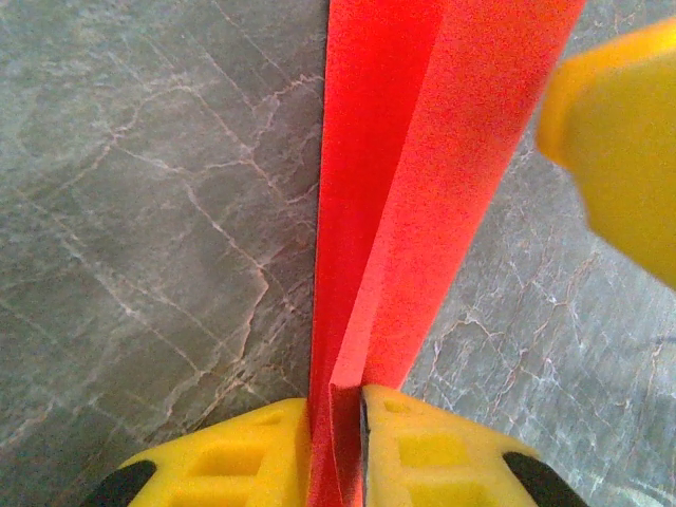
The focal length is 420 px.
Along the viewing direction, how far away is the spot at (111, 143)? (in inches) roughly 2.7 in
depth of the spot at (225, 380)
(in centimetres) roughly 8.3 cm
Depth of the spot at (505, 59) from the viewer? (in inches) roughly 4.0 in
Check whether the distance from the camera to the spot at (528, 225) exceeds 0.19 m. no
